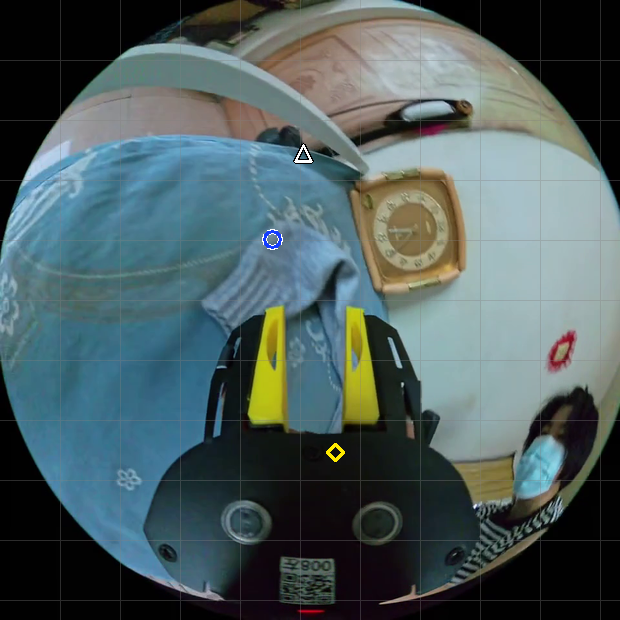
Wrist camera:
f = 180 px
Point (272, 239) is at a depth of 9.4 in.
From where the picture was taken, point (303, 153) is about 12.2 in away.
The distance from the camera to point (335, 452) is 1.8 in.
